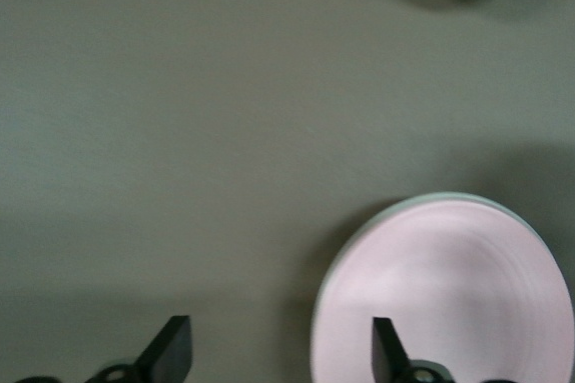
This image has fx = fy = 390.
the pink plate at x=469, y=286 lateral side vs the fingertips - right
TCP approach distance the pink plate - 112 mm
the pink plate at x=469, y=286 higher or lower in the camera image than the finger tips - higher
